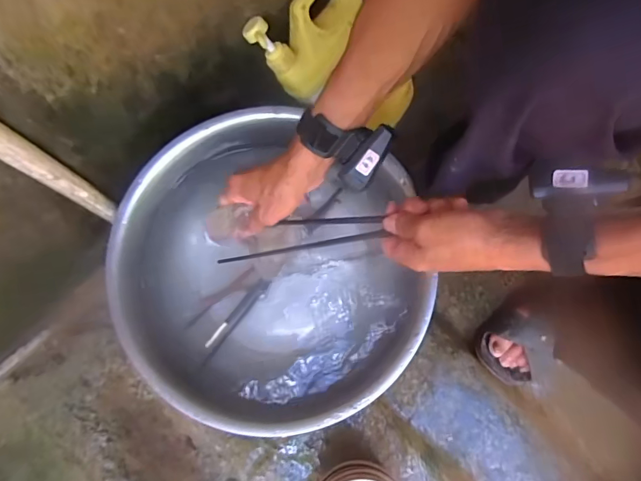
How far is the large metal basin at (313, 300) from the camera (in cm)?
53.1
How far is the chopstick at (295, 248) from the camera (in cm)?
47.8
